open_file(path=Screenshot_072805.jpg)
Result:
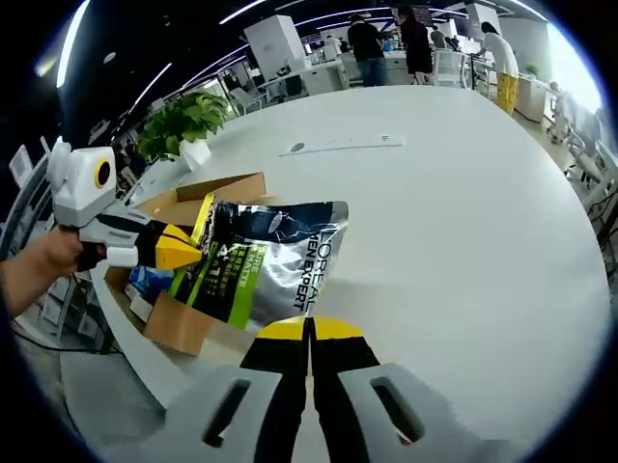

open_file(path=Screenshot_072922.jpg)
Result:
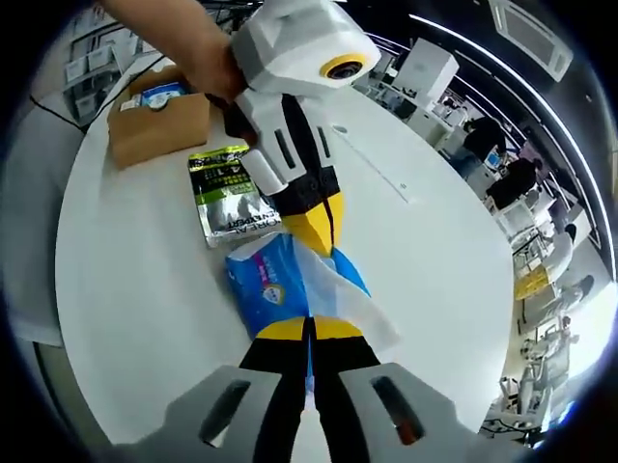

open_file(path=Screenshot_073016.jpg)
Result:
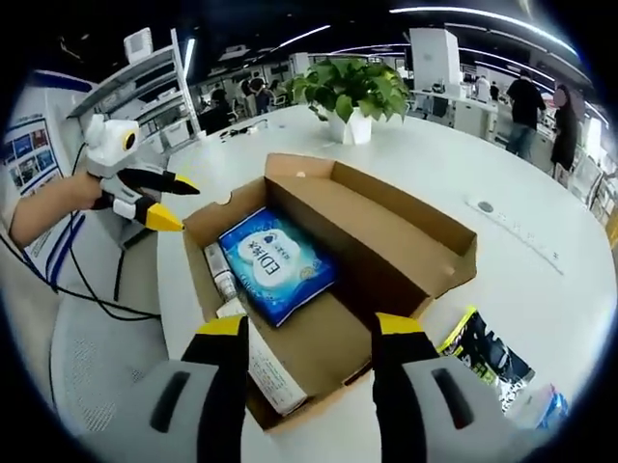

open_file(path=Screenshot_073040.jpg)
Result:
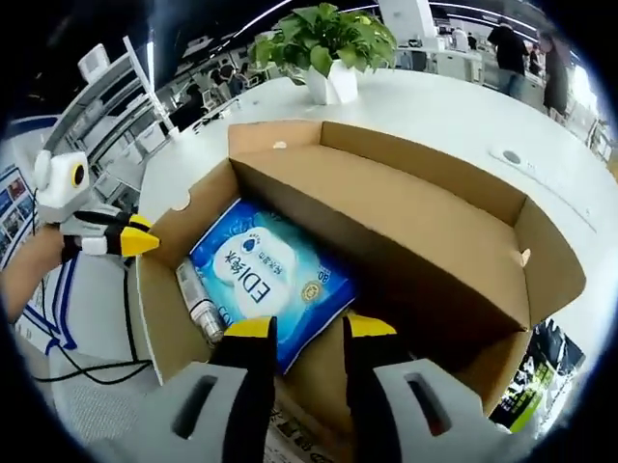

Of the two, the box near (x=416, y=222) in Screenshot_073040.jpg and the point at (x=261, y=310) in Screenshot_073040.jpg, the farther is the point at (x=261, y=310) in Screenshot_073040.jpg.
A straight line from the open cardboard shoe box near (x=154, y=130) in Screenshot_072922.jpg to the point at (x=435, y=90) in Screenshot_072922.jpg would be 584.8 centimetres long.
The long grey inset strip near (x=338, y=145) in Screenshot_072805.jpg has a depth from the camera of 42.6 centimetres.
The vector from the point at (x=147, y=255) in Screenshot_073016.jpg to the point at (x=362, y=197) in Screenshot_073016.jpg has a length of 216.7 centimetres.
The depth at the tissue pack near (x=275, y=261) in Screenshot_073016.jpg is 25.6 centimetres.
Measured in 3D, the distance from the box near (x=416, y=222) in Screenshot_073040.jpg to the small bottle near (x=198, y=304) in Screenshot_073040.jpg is 20.2 centimetres.
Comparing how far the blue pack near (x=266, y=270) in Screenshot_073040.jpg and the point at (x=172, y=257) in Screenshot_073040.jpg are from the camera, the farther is the point at (x=172, y=257) in Screenshot_073040.jpg.
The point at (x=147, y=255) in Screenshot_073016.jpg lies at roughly 158.2 centimetres from the camera.
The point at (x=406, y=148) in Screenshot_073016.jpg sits 54.6 centimetres from the camera.
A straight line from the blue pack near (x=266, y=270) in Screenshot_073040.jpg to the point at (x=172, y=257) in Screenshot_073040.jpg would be 13.4 centimetres long.
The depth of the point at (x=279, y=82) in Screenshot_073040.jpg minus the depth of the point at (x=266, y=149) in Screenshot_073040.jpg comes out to 84.4 centimetres.
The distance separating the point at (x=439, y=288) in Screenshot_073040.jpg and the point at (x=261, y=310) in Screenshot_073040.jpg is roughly 13.0 centimetres.
